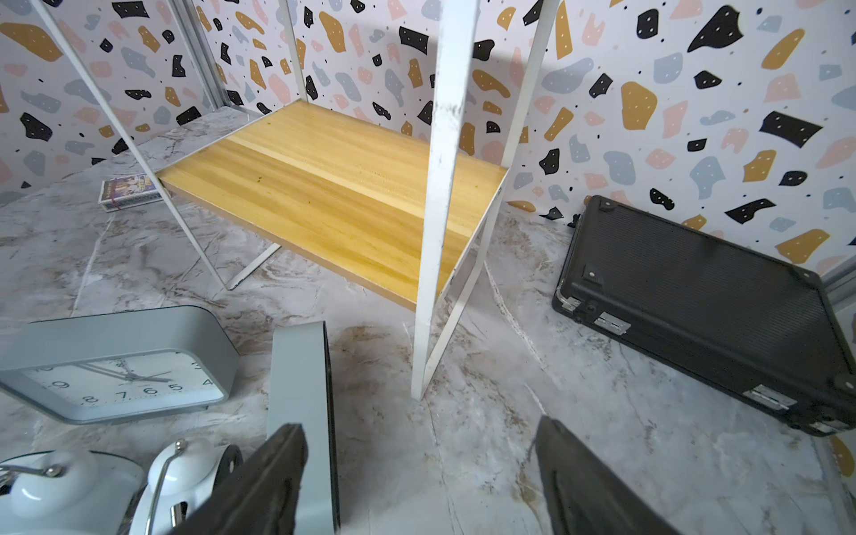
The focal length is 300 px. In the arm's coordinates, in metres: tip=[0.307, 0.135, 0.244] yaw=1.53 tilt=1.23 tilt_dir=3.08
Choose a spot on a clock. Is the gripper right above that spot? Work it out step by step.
Clock: pixel (102, 381)
Where the gripper would land: (409, 523)
Gap right in the picture ~ -0.309 m
Gap up in the picture ~ 0.095 m
Picture right, in the arm's axes = (cos(yaw), sin(yaw)) = (cos(1.53), sin(1.53)) = (0.041, 0.999)
Picture up, in the arm's axes = (-sin(yaw), cos(yaw)) = (-0.999, 0.041)
Move = gap right * picture right + gap up * picture up = -0.309 * (0.041, 0.999) + 0.095 * (-0.999, 0.041) = (-0.108, -0.305) m
Target = tip + move = (0.307, 0.135) + (-0.108, -0.305) = (0.199, -0.170) m
Length of the move = sqrt((-0.108)**2 + (-0.305)**2) = 0.324 m
Lined up (within 0.02 m)? 0.324 >= 0.02, so no
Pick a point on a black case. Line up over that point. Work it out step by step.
Black case: pixel (726, 313)
Where the gripper would land: (409, 523)
Gap right in the picture ~ 0.363 m
Gap up in the picture ~ 0.179 m
Picture right, in the arm's axes = (cos(yaw), sin(yaw)) = (cos(1.53), sin(1.53)) = (0.041, 0.999)
Picture up, in the arm's axes = (-sin(yaw), cos(yaw)) = (-0.999, 0.041)
Move = gap right * picture right + gap up * picture up = 0.363 * (0.041, 0.999) + 0.179 * (-0.999, 0.041) = (-0.164, 0.370) m
Target = tip + move = (0.307, 0.135) + (-0.164, 0.370) = (0.143, 0.505) m
Length of the move = sqrt((-0.164)**2 + 0.370**2) = 0.405 m
Lined up before the move (within 0.02 m)? 0.405 >= 0.02, so no
